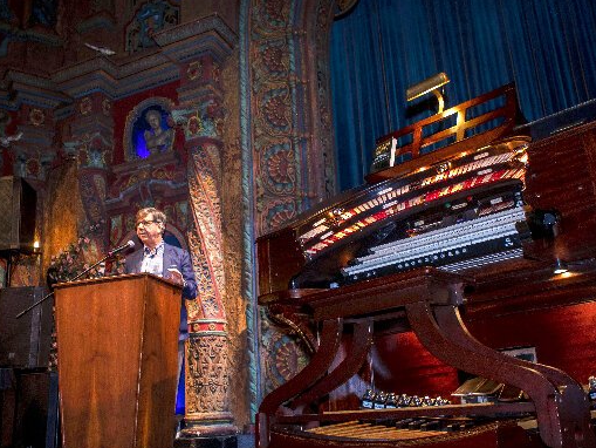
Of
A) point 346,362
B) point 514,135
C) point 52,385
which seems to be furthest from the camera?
point 52,385

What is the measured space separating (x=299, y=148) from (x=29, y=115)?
3.57m

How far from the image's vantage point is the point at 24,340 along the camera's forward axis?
160 inches

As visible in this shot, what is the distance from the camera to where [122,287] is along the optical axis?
284 cm

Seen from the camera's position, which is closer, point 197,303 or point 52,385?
point 52,385

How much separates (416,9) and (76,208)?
4021 millimetres

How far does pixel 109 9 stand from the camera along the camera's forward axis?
6304mm

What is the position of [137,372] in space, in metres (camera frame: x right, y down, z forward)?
(-0.79, 0.73, 2.71)

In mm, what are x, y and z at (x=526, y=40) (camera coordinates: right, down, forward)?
(1713, -1372, 4257)

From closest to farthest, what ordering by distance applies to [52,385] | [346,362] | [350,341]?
[346,362] → [350,341] → [52,385]

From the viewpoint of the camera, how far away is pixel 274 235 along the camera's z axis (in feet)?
8.21

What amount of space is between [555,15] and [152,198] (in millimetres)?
3924

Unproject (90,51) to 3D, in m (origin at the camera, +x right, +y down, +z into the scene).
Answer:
(-2.25, -1.87, 6.14)

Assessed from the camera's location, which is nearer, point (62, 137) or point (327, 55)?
point (327, 55)

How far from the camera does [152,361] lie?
282cm

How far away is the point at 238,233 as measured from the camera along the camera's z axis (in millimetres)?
4789

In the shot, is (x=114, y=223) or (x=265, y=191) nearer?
(x=265, y=191)

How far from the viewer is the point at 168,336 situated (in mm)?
3009

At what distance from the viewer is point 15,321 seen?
4111 mm

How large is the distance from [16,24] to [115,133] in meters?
2.01

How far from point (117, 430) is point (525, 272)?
2039 mm

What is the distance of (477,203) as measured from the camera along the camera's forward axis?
6.58 ft

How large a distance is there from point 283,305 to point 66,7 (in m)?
6.06
